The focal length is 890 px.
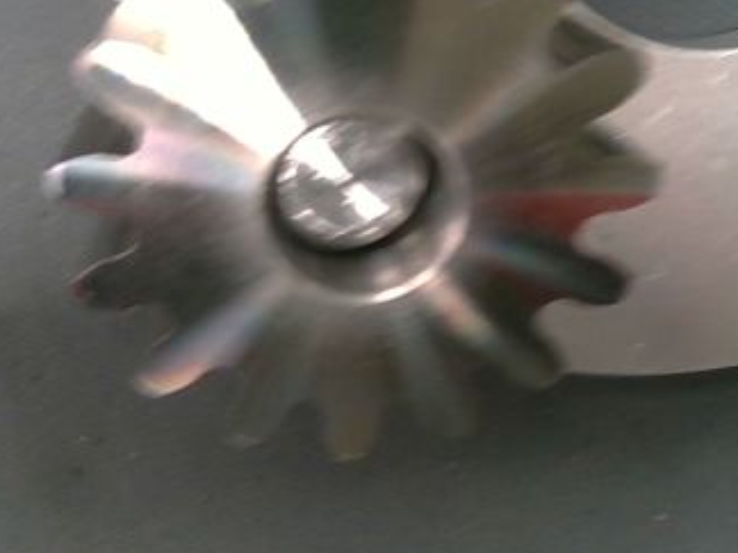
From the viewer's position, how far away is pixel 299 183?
0.08 metres

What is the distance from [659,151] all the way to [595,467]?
5.3 cm

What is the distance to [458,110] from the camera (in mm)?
76

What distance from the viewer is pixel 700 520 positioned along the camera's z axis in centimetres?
15.0

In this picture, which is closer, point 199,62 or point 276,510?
point 199,62

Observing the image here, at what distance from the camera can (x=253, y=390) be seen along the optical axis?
0.279ft

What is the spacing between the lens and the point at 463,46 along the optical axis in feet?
0.25

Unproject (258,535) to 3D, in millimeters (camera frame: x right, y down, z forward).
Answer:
(-18, 41, 142)

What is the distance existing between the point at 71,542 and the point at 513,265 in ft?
0.30

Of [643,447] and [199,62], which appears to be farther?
[643,447]

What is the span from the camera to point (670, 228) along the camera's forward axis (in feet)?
0.40

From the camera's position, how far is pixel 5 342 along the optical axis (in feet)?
0.40

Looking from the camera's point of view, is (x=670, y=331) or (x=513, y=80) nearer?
(x=513, y=80)

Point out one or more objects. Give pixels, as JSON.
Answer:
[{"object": "larger gear", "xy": [349, 205]}]

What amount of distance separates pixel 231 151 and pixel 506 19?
26mm

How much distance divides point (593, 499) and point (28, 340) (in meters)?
0.09

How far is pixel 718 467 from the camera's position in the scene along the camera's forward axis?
0.15 meters

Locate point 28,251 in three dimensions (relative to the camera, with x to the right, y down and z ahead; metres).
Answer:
(-0.046, -0.003, 0.117)
